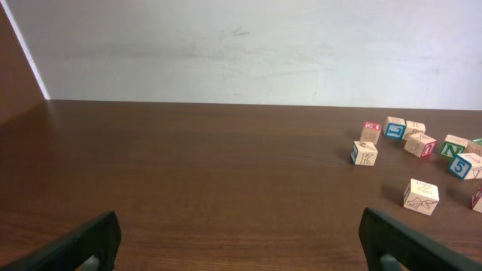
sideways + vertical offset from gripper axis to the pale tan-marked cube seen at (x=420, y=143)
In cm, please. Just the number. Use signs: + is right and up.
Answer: (30.9, -12.3)
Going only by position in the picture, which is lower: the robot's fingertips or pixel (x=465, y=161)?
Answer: the robot's fingertips
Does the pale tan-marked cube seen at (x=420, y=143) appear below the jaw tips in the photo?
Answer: no
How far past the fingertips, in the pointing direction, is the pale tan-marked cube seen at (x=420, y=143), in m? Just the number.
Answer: 0.300
